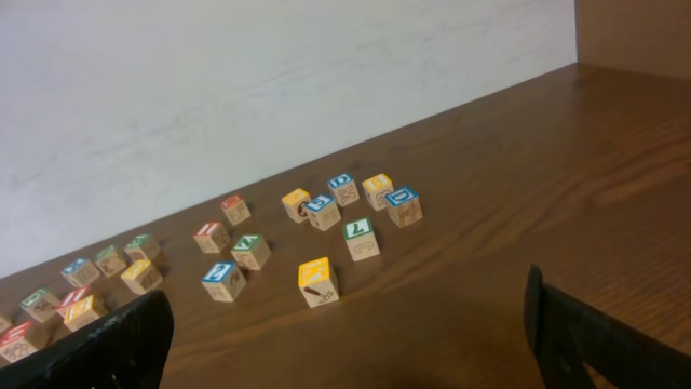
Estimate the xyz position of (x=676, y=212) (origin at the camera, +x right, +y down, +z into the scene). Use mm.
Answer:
(290, 17, 301)

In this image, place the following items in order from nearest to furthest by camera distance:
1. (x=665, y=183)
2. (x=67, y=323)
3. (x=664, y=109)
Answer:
(x=665, y=183) < (x=67, y=323) < (x=664, y=109)

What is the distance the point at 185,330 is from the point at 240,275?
7.7cm

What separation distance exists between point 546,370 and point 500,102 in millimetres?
601

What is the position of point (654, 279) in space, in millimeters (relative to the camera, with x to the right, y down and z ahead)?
(231, 64, 256)

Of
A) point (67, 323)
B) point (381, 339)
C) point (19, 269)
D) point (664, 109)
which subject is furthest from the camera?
point (19, 269)

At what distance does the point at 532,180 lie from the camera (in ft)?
1.30

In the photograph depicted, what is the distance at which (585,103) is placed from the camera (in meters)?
0.51

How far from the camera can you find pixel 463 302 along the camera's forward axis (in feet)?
0.95

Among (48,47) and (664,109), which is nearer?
(664,109)

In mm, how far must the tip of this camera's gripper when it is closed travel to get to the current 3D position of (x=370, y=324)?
220

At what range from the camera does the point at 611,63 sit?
23.11 inches

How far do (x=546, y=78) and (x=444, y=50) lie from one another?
8.12 inches

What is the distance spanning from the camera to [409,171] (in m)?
0.50

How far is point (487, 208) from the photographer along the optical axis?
0.38 metres

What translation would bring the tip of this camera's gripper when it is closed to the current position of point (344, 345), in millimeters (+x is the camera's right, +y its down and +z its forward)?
(3, 91, 195)

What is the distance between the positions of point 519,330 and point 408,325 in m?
0.08

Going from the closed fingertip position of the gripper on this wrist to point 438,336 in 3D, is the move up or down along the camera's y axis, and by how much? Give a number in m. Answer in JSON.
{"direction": "down", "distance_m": 0.076}

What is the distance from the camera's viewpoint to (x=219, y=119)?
0.57 m

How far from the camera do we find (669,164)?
1.154 ft

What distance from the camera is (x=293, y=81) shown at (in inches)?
22.39

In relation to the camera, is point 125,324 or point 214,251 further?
point 214,251

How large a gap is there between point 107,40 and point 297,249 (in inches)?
15.96

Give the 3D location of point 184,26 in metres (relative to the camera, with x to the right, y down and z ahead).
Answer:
(-0.230, -0.242, 0.506)

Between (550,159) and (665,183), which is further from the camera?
(550,159)

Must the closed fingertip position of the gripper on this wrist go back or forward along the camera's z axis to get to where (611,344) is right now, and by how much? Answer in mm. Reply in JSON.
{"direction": "back", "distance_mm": 29}

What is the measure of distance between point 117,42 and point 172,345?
425 millimetres
